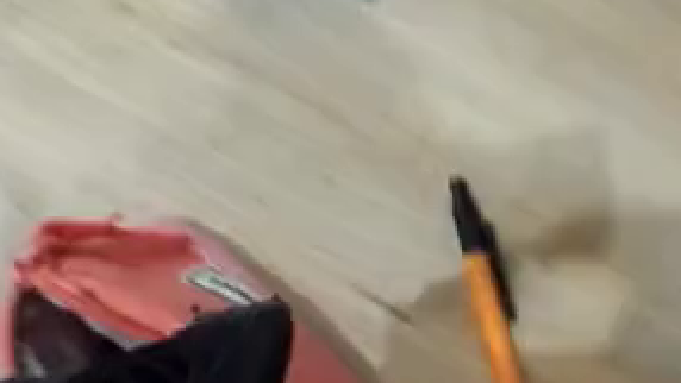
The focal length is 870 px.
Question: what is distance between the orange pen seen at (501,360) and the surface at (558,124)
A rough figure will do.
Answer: Approximately 101 mm

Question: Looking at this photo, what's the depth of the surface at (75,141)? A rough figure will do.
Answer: Approximately 407 mm

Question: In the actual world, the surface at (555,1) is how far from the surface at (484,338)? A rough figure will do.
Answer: Approximately 145 mm

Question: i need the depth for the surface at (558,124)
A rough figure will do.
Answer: Approximately 357 mm

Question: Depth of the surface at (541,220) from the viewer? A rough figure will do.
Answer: Approximately 354 mm

